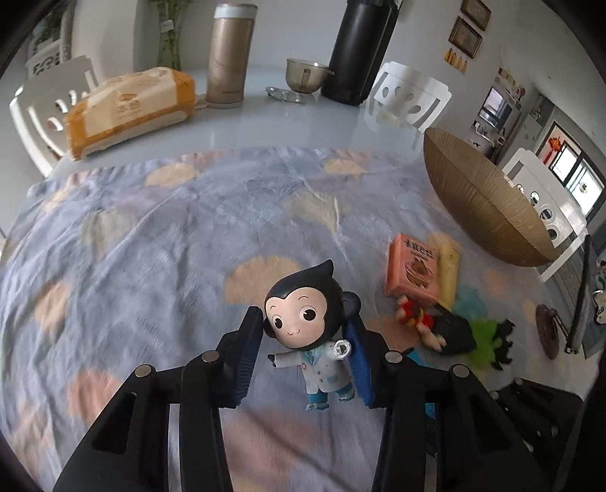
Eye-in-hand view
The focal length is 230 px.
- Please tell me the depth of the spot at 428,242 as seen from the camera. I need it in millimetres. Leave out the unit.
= 215
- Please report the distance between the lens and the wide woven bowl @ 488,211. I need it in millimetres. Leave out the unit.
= 166
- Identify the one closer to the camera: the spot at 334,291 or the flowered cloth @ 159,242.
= spot at 334,291
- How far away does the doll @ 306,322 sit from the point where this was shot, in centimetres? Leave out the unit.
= 9.6
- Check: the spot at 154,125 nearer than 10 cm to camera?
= No.
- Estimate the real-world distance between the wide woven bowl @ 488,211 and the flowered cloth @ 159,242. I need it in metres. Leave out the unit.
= 0.285
